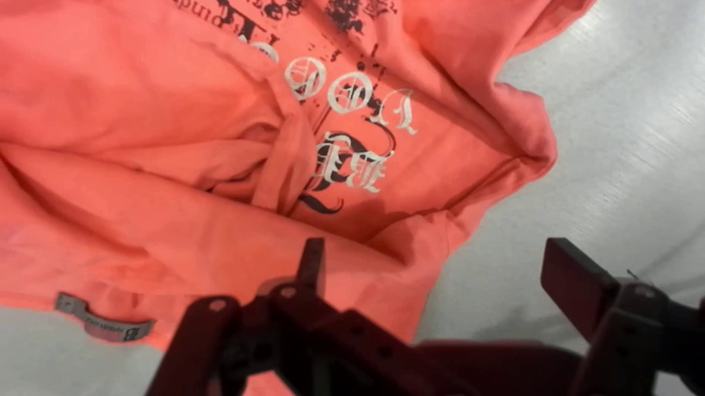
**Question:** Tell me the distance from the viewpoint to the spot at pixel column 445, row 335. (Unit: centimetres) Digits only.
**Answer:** 31.6

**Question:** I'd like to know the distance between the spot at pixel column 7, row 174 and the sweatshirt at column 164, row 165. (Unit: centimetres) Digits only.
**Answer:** 7.8

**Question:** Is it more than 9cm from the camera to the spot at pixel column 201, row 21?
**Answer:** yep

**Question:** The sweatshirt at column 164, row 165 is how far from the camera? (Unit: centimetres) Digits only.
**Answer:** 22.7

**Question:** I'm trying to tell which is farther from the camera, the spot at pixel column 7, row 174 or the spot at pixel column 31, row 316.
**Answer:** spot at pixel column 31, row 316

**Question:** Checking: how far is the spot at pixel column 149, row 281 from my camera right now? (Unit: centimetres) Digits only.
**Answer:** 24.8

